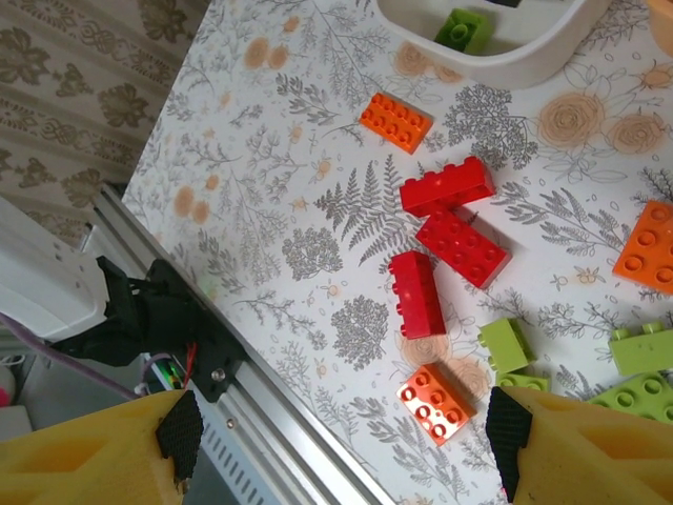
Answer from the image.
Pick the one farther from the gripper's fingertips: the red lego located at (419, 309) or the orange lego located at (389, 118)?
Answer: the orange lego
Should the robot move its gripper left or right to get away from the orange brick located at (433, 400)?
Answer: left
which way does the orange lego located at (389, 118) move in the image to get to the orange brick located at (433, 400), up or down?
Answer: down
